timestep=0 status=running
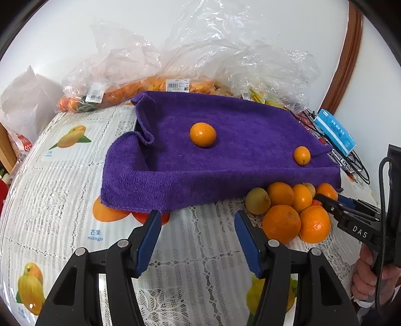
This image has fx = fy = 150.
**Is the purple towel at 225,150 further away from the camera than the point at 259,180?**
yes

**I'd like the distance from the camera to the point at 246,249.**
8.3 cm

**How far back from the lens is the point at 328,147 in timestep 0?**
21.7 cm

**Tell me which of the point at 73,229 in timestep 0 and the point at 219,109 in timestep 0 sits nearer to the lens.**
the point at 73,229 in timestep 0

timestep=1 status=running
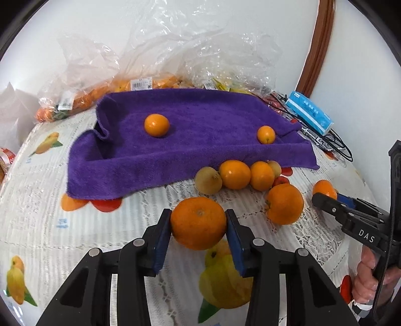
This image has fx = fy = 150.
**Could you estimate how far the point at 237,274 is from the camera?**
10.8 cm

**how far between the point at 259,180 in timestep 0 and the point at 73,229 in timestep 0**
19.7 cm

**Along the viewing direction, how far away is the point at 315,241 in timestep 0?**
11.9 cm

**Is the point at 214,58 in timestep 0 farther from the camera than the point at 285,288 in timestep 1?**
yes

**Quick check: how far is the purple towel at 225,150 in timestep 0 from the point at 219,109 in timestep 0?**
12.6 cm

